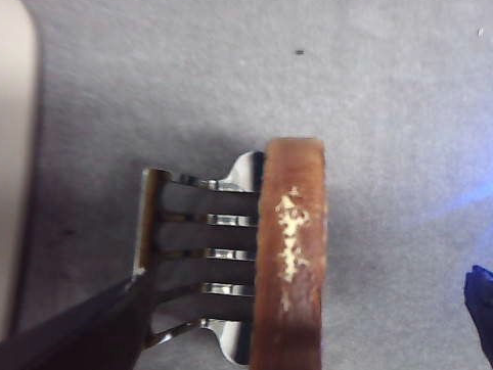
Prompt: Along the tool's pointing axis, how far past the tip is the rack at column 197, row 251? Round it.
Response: 12 centimetres

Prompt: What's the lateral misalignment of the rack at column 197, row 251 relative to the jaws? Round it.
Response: left 6 centimetres

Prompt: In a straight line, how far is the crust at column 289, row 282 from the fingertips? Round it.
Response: 2 centimetres

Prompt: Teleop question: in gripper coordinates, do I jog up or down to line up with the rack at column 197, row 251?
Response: down

